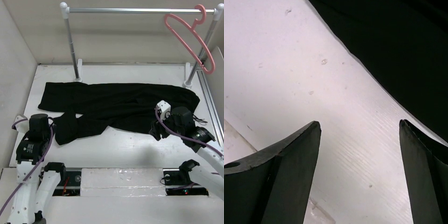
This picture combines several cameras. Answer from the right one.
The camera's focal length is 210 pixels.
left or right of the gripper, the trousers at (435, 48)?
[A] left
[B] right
[B] right

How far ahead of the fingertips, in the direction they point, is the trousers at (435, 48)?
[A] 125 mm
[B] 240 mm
[A] 125 mm

